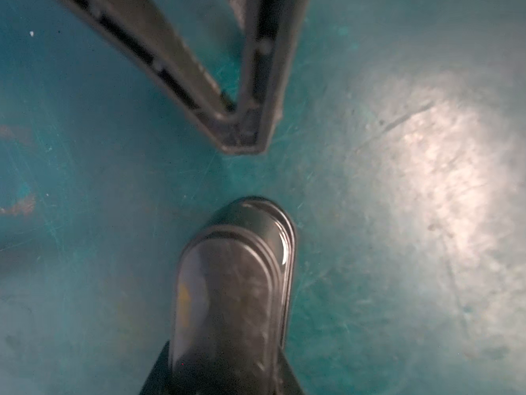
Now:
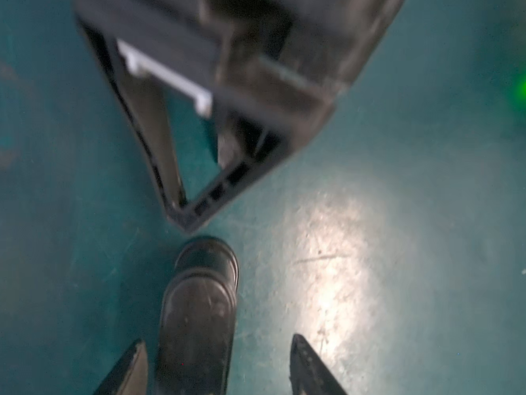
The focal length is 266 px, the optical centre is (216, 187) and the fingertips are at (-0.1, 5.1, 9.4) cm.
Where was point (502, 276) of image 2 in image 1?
out of view
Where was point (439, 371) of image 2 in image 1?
out of view
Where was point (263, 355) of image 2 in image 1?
[361, 288]
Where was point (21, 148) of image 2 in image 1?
[35, 188]
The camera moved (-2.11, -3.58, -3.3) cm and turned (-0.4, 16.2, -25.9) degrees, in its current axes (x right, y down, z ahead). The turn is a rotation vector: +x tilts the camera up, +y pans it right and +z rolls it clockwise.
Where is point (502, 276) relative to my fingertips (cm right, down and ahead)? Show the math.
Same point in image 1: out of view, so can't triangulate
Depth by eye ≈ 15.5 cm
Right of the camera ≈ 16.7 cm
Down from the camera ≈ 4.8 cm
Offset = (right, down, depth) − fingertips = (16.7, 4.8, 15.5) − (-0.1, 5.1, 9.4) = (16.8, -0.3, 6.1) cm
Between the fingers? no
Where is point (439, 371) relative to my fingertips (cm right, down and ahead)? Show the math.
Same point in image 1: out of view, so can't triangulate
Depth by eye ≈ 14.9 cm
Right of the camera ≈ 12.6 cm
Down from the camera ≈ 9.6 cm
Offset = (right, down, depth) − fingertips = (12.6, 9.6, 14.9) − (-0.1, 5.1, 9.4) = (12.7, 4.5, 5.5) cm
Between the fingers? no
